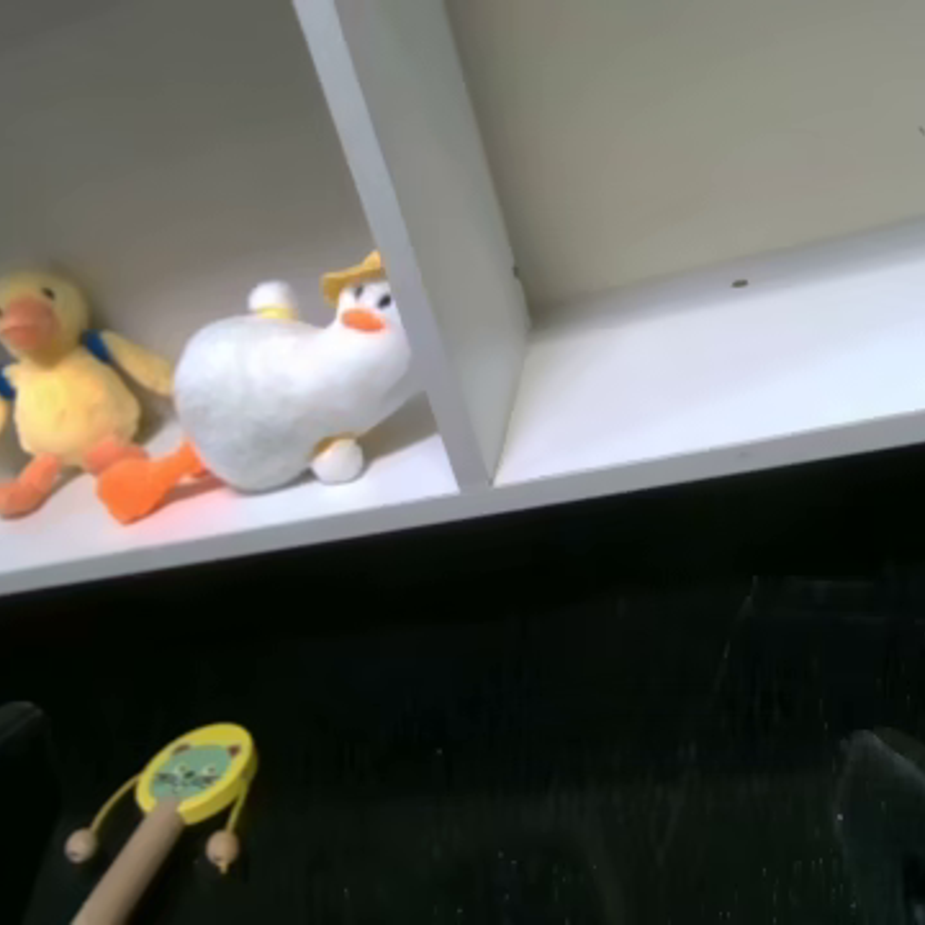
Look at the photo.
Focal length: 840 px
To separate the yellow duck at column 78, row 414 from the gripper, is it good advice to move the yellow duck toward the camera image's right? No
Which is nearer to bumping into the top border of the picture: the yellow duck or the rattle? The yellow duck
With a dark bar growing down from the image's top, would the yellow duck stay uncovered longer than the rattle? No
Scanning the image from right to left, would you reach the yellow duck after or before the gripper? After
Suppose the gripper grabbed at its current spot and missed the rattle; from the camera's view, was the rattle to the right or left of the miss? Left
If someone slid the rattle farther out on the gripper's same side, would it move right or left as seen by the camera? Left
